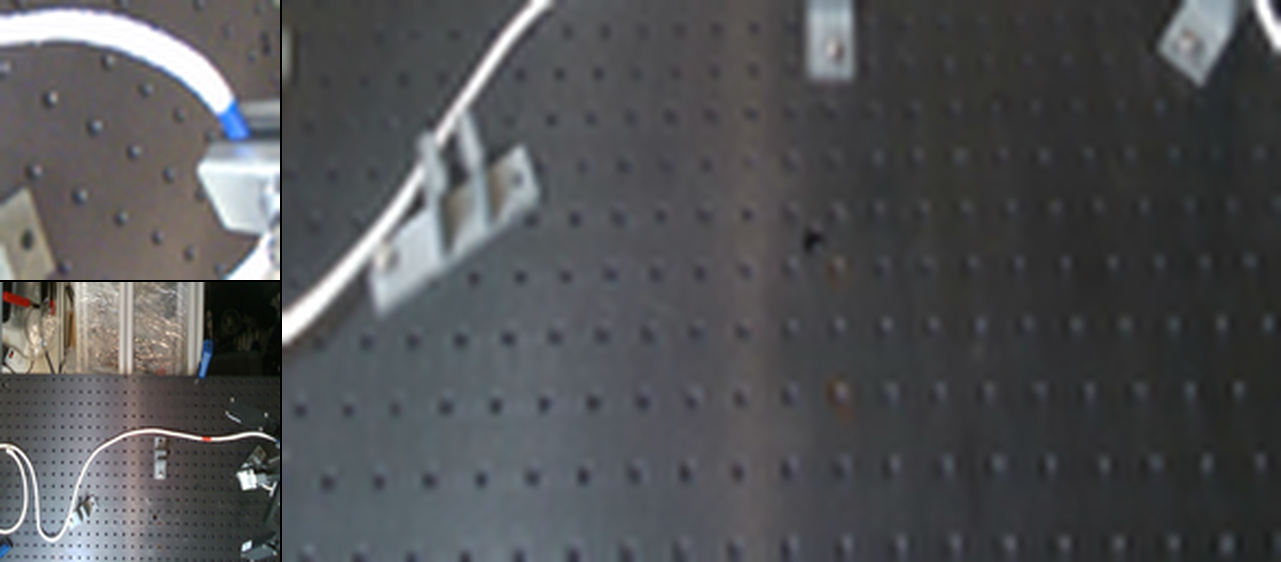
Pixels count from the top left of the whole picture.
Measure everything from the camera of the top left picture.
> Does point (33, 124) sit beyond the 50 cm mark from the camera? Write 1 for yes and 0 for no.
0
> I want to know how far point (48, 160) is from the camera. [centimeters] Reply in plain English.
The distance from the camera to point (48, 160) is 23.0 cm.
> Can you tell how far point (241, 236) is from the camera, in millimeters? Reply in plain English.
Relative to the camera, point (241, 236) sits at a depth of 313 mm.
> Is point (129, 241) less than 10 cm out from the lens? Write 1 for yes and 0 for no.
0
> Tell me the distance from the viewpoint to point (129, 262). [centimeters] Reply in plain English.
Point (129, 262) sits 25.8 cm from the camera.
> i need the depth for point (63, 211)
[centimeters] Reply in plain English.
In this image, the depth of point (63, 211) is roughly 23.4 cm.
